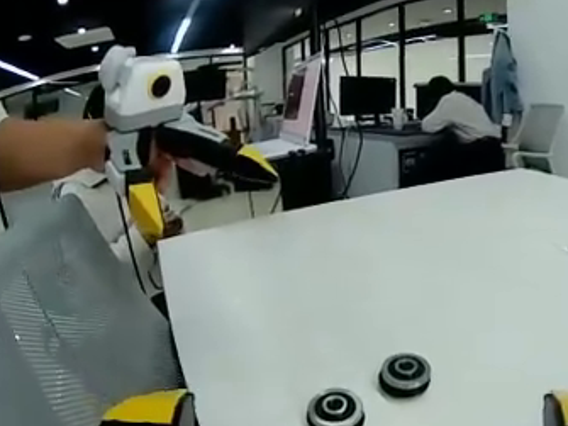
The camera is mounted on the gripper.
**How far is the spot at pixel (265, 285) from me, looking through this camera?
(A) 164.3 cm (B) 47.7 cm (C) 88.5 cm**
B

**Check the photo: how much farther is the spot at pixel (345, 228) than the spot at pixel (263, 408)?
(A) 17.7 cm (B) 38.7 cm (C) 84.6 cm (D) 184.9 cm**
B

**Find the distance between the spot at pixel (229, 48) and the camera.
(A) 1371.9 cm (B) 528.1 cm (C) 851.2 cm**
B

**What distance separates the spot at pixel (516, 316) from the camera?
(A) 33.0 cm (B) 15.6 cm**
A

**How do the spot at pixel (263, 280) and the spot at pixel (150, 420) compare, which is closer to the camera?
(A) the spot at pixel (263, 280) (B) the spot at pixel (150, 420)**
B

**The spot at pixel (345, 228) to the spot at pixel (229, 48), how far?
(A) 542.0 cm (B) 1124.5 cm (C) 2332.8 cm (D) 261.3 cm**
A

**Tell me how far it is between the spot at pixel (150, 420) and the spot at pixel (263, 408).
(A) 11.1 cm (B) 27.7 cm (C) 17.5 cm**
C

